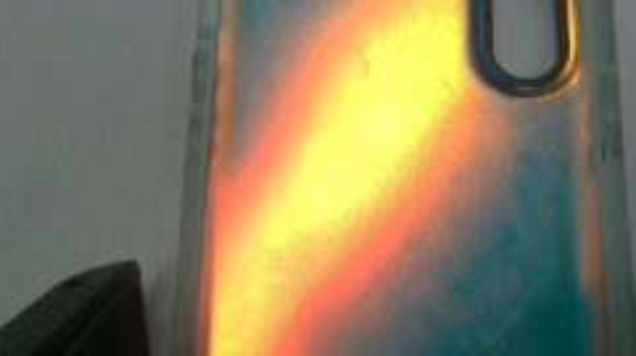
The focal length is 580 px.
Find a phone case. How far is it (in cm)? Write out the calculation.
Pixel: (399, 262)
Endpoints: (180, 250), (629, 250)
Apparent size = 629 - 180 = 449 px
Actual size ≈ 8.4 cm
Distance = focal length × actual size / apparent size = 580 × 8.4 / 449 = 10.9 cm
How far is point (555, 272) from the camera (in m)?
0.105
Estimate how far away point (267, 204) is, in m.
0.108
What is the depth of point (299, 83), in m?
0.113
